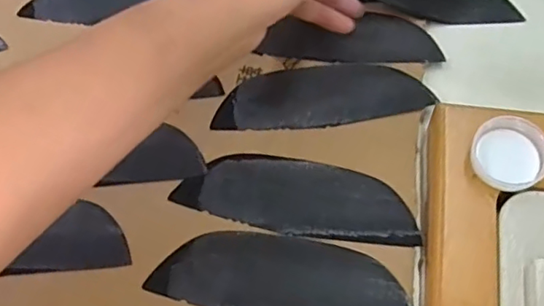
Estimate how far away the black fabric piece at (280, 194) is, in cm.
33.1
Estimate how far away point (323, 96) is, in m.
0.37
